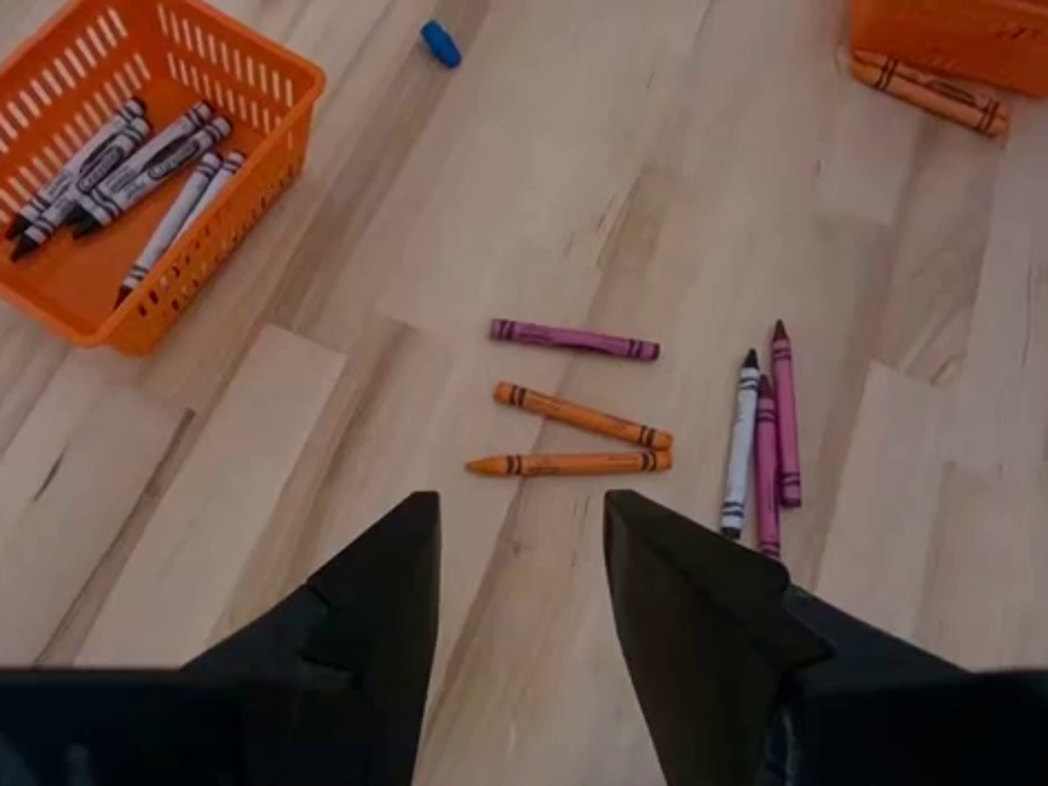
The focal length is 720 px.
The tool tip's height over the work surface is 200 millimetres.
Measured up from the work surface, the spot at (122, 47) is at 30 millimetres.
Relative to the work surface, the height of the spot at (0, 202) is 18 millimetres.
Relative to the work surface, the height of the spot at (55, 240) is 0 millimetres.
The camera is 309 millimetres above the work surface.
